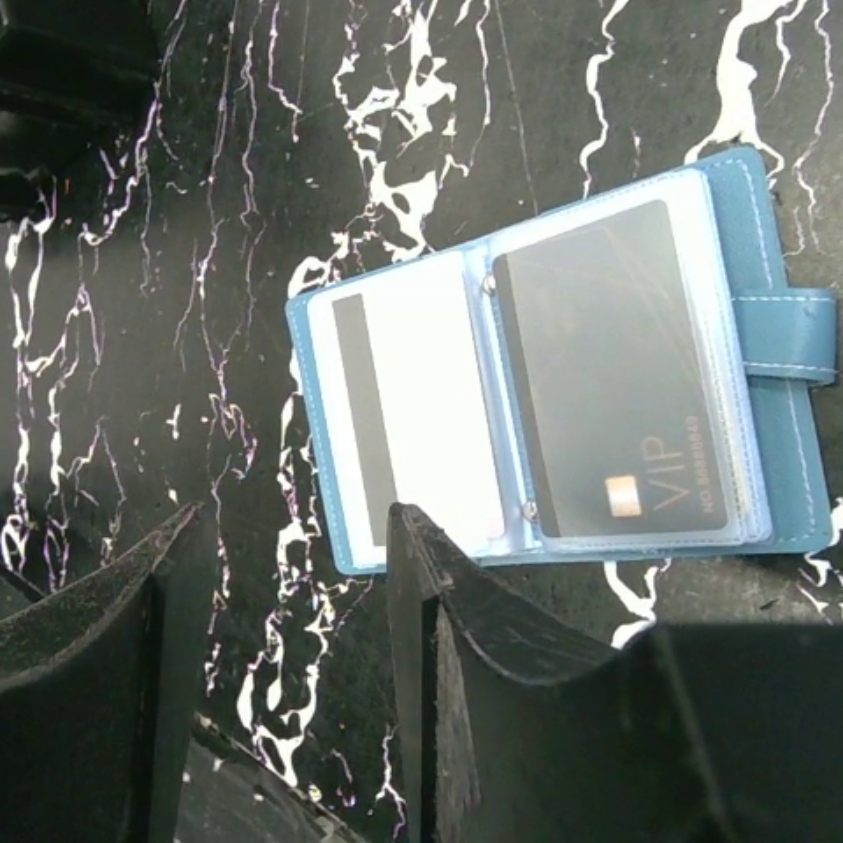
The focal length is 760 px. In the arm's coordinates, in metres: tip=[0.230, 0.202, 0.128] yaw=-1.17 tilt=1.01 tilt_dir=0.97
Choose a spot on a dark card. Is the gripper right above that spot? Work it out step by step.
Dark card: at (596, 320)
Going straight down, the gripper lands at: (526, 468)
Gap right in the picture ≈ 0.022 m
Gap up in the picture ≈ 0.042 m
Picture right, in the arm's axes = (cos(yaw), sin(yaw)) = (cos(-1.17), sin(-1.17)) = (0.390, -0.921)
Picture up, in the arm's axes = (-sin(yaw), cos(yaw)) = (0.921, 0.390)
Move = gap right · picture right + gap up · picture up = 0.022 · (0.390, -0.921) + 0.042 · (0.921, 0.390) = (0.047, -0.004) m
Target = tip + move = (0.230, 0.202) + (0.047, -0.004) = (0.277, 0.198) m
Length of the move = √(0.047² + (-0.004)²) = 0.047 m
Lined up (within 0.02 m)? 0.047 ≥ 0.02, so no
